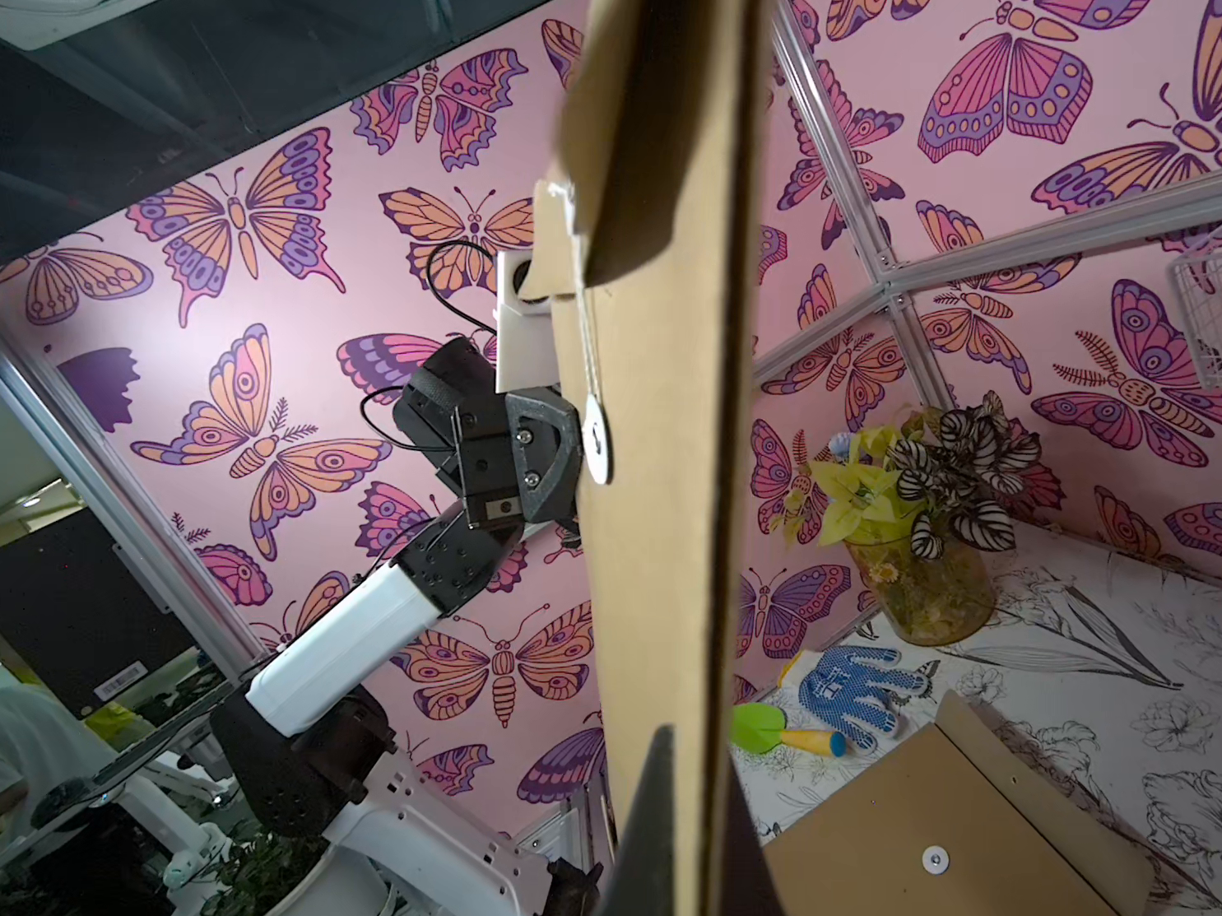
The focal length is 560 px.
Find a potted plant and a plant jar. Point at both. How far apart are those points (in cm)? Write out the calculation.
Potted plant: pixel (916, 486), depth ~ 61.4 cm
Plant jar: pixel (938, 597), depth ~ 71.3 cm
Offset across the image ~ 15.6 cm
Depth offset = 71.3 - 61.4 = 9.9 cm
Total distance = sqrt(offset across the image**2 + depth offset**2) = sqrt(15.6**2 + 9.9**2) = 18.5 cm
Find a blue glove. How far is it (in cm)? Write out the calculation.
Pixel: (844, 682)
Edges: (825, 722), (883, 647)
Size in pixels = sqrt((883 - 825)**2 + (722 - 647)**2) = 95 px
Physical size ~ 12.5 cm
Distance from the camera = focal length * physical size / size in pixels = 560 * 12.5 / 95 = 73.7 cm
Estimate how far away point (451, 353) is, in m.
0.38
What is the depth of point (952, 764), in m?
0.58
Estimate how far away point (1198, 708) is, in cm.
50.9
